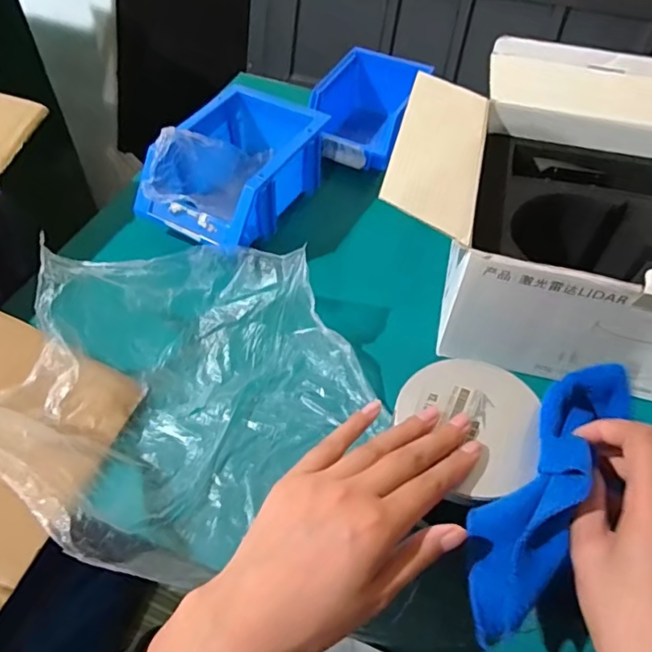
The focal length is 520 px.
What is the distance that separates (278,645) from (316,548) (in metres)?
0.046

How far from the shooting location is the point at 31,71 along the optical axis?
1.213m

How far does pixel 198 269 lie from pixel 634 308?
33.9 cm

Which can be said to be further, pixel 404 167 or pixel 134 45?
pixel 134 45

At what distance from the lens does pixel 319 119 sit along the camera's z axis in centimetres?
54.6

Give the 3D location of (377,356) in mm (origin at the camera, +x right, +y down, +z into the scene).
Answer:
(45, 28, 460)

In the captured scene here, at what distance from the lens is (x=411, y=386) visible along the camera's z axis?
0.349m

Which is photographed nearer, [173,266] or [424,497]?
[424,497]

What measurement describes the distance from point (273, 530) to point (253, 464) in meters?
0.132

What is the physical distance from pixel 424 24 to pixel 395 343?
2.188 ft

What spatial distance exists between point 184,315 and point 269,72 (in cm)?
71.4

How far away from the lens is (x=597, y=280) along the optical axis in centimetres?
35.6

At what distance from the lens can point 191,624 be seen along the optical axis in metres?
0.248

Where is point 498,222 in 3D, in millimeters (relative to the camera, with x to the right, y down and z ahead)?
(137, -81, 421)

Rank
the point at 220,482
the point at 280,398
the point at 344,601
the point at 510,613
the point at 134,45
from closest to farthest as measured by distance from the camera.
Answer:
1. the point at 344,601
2. the point at 510,613
3. the point at 220,482
4. the point at 280,398
5. the point at 134,45

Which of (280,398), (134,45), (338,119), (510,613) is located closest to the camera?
(510,613)

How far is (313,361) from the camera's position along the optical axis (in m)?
0.453

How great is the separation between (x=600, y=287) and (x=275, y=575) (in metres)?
0.280

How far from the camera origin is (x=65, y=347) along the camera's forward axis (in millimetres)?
395

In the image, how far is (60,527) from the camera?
30.7cm

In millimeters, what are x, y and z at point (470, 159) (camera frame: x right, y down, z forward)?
(115, -132, 425)

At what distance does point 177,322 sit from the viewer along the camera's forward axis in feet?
1.464
